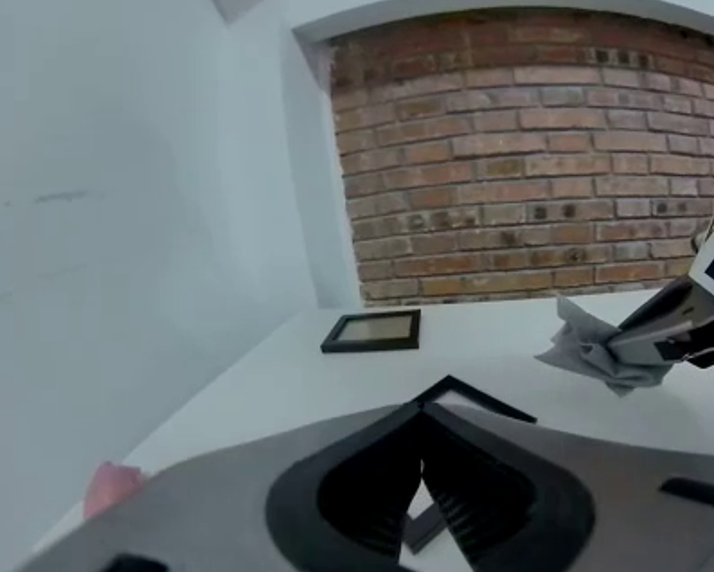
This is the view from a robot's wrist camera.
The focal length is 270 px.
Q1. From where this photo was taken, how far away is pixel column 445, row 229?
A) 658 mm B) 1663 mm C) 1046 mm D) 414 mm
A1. A

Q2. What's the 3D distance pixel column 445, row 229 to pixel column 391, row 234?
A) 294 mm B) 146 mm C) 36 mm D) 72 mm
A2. B

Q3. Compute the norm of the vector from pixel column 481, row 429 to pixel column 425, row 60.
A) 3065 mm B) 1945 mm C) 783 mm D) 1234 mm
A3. C

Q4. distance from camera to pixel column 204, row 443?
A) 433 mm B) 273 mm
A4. B

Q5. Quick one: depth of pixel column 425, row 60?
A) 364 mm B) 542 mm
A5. B

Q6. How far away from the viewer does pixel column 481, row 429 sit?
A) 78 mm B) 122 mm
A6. A

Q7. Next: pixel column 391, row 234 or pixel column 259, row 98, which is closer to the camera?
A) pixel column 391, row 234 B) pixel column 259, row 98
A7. B

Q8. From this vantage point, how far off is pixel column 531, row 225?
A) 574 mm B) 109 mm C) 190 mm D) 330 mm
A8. A

